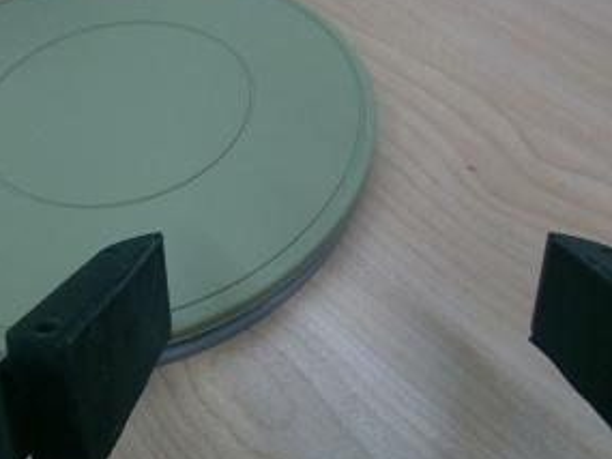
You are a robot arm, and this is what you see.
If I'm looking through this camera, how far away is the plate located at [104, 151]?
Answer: Around 0.143 m.
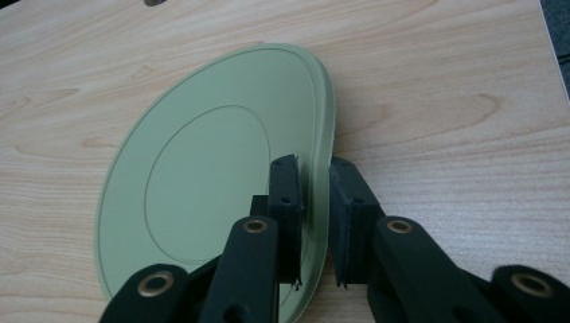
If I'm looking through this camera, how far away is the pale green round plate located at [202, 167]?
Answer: Around 0.152 m.
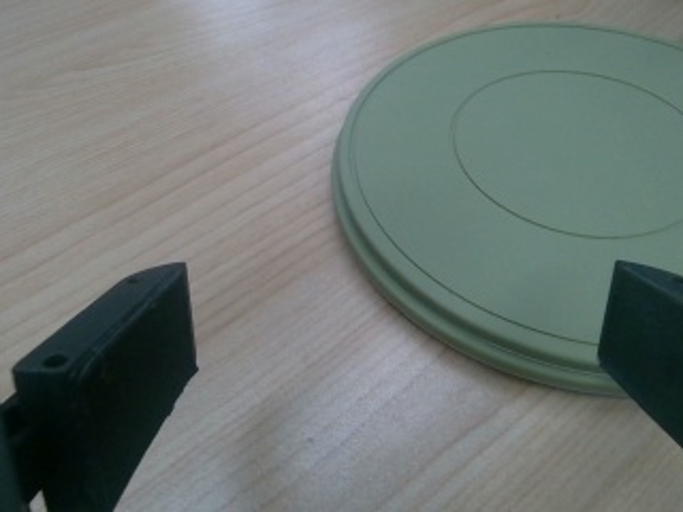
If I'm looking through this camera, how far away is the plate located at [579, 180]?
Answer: Around 0.153 m.
